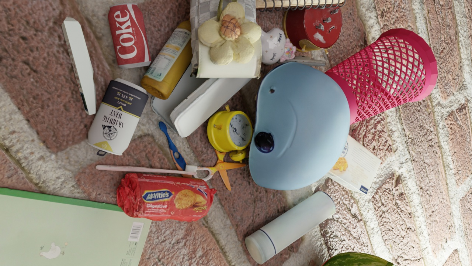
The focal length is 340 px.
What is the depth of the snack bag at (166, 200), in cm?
61.0
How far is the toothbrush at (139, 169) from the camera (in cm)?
60.9
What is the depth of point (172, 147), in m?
0.631
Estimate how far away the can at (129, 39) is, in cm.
54.6
